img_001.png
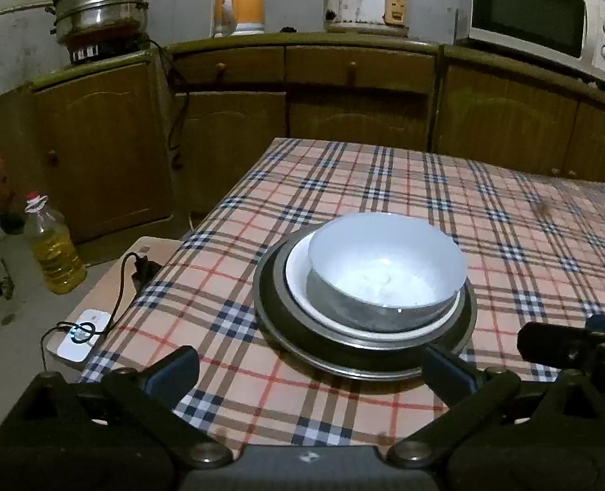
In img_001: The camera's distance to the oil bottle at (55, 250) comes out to 90.1 cm.
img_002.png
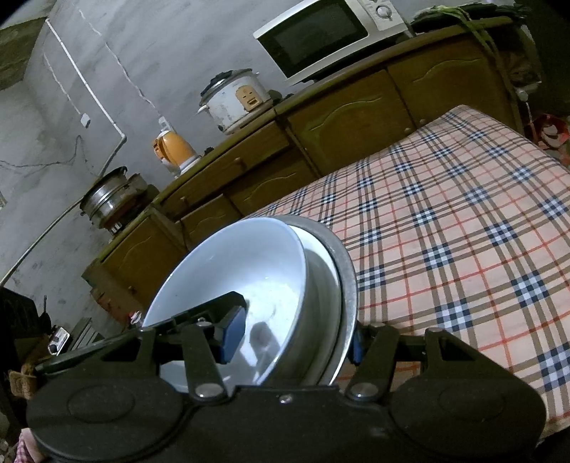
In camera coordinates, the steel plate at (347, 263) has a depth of 12.5 cm.
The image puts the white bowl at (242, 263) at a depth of 16.7 cm.
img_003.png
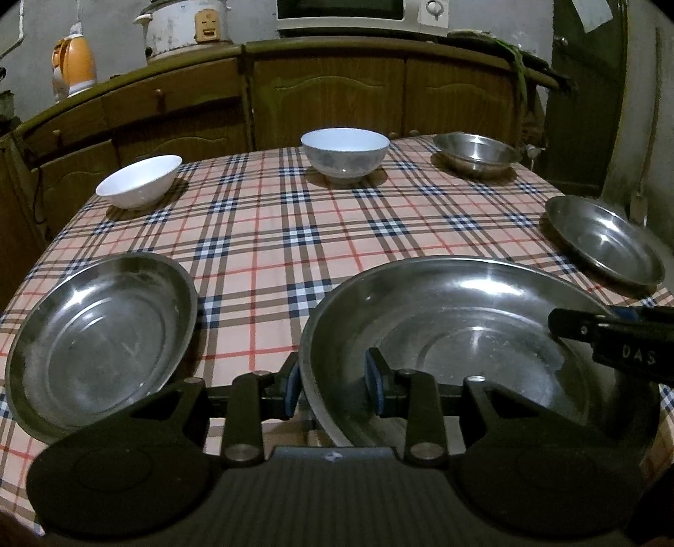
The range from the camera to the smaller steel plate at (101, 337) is 23.5 cm.
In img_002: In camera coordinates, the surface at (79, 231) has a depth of 175.7 cm.
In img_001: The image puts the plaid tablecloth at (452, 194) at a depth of 53.0 cm.
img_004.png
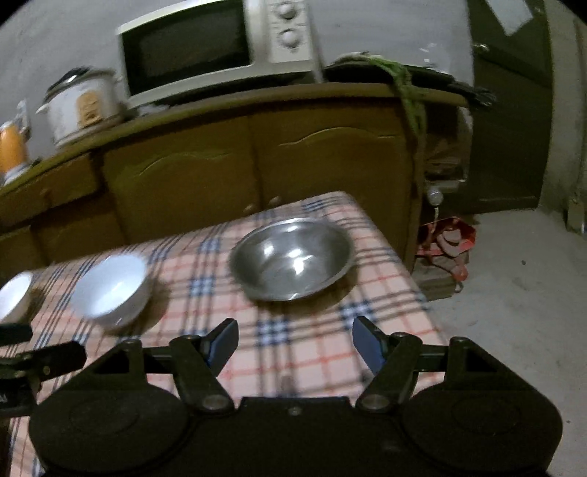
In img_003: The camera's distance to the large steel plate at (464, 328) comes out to 21.4 cm.
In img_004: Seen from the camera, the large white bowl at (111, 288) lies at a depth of 35.2 cm.
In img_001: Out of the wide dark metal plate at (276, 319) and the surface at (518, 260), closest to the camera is the wide dark metal plate at (276, 319).
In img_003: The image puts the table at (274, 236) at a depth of 35.2 cm.
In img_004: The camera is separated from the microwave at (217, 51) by 47.7 cm.
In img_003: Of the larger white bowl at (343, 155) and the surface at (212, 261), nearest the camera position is the surface at (212, 261).
